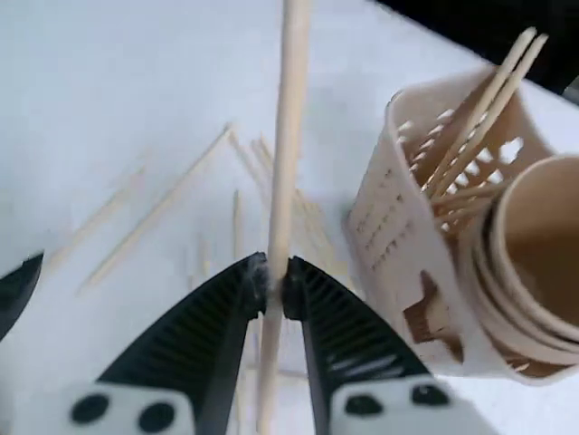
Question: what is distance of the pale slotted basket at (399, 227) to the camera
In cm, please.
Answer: The camera is 23.3 centimetres from the pale slotted basket at (399, 227).

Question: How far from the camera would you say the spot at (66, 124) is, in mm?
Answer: Around 393 millimetres.

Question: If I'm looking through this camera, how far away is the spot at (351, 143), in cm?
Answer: 39.5 centimetres or so.

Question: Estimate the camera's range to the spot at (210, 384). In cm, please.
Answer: Somewhere near 8.3 centimetres.

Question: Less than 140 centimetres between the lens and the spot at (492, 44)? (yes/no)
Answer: Yes

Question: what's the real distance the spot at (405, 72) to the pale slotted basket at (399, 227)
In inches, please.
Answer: approx 10.0 inches

